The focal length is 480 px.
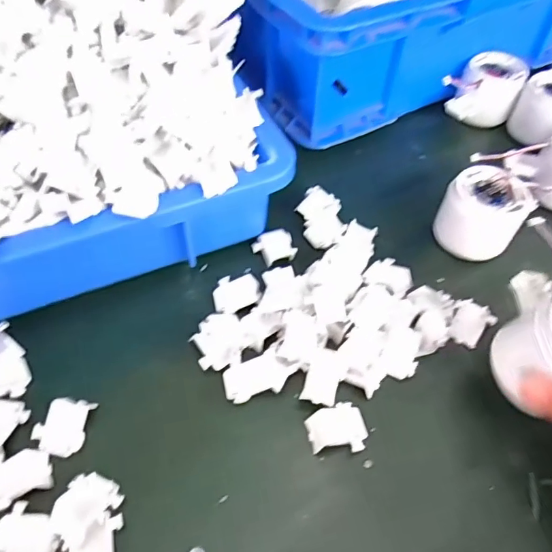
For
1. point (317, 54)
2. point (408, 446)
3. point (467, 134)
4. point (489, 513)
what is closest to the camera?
point (489, 513)

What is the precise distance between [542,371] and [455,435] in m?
0.096

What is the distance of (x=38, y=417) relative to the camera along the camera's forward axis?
293 mm

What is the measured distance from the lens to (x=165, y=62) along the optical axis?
334 millimetres

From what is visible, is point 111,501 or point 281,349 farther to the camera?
point 281,349

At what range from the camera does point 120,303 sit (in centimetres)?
35.6

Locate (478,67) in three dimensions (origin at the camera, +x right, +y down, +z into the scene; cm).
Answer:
(19.9, -20.5, 47.4)

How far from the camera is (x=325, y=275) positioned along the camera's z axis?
0.352 metres

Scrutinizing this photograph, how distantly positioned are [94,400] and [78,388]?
1.4 cm

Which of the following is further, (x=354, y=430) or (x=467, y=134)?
(x=467, y=134)

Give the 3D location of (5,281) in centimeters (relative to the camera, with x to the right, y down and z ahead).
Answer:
(-17.8, 0.4, 31.5)

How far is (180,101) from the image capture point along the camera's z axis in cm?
33.0

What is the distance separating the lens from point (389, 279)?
36.1 cm

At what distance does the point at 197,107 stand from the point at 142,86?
3.9cm

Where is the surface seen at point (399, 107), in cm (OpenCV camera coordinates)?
(12.0, -16.4, 46.9)

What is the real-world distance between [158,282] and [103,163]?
107 millimetres

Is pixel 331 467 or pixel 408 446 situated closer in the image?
pixel 331 467

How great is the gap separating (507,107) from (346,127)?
0.540 feet

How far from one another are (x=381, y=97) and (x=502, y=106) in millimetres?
124

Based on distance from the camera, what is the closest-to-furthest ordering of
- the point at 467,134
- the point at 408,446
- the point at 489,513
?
1. the point at 489,513
2. the point at 408,446
3. the point at 467,134

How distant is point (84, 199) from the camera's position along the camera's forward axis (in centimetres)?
28.6

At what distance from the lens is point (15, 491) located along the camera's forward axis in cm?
26.6

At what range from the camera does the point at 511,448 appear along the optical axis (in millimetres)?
314
